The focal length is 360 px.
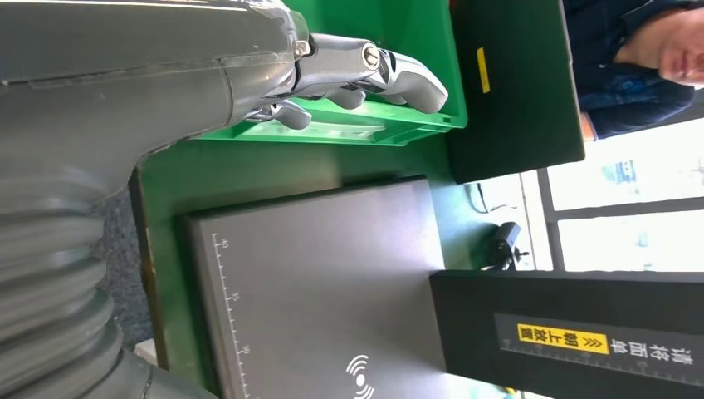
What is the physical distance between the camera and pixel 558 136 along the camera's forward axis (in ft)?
1.454

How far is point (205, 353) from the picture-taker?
0.285 meters

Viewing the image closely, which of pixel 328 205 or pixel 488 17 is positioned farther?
pixel 488 17

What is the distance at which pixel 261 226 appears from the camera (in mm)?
312

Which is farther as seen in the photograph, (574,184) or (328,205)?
(574,184)

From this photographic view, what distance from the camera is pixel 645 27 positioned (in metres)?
0.719

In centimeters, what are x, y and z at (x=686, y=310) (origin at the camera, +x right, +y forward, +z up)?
(28.1, 29.9, -9.6)

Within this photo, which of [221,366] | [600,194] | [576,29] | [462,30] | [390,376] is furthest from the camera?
[600,194]

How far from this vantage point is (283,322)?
0.311 meters

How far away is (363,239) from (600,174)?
9.462 ft

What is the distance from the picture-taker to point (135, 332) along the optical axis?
2.725ft

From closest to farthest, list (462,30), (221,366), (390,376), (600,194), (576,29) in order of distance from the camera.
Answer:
1. (221,366)
2. (390,376)
3. (462,30)
4. (576,29)
5. (600,194)

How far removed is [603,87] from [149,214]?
93.2 cm

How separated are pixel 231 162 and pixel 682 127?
10.096 ft

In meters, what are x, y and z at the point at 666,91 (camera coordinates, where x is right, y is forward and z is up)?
(0.644, 0.728, 0.217)

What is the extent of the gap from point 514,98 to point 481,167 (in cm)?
11.2

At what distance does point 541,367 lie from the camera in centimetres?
38.1

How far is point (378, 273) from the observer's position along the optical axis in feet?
1.334

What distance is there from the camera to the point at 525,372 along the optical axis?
0.394 meters

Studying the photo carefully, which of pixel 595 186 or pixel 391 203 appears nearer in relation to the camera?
pixel 391 203

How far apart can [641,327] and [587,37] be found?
74.5cm

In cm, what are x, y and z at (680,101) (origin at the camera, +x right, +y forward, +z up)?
(67.7, 73.4, 19.6)

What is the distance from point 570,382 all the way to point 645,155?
2.818 meters
